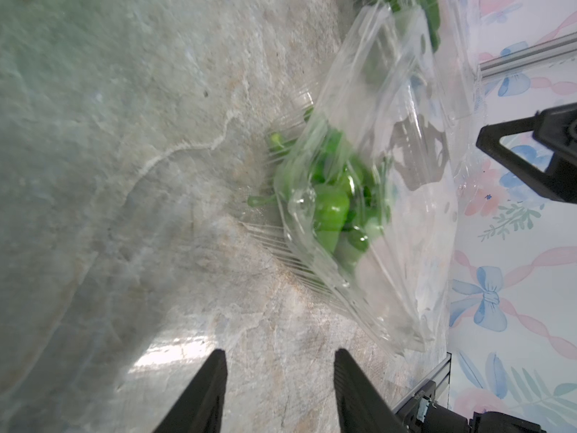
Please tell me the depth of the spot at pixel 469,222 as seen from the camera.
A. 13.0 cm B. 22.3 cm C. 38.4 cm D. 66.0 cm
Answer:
D.
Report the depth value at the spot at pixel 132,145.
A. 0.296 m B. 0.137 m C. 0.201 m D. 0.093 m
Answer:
D.
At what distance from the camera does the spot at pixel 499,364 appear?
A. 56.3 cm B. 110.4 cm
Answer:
A.
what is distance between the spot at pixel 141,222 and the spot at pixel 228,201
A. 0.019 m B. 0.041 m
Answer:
B.
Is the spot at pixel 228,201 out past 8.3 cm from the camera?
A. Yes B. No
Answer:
A.
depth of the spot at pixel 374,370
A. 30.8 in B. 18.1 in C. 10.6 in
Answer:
C.
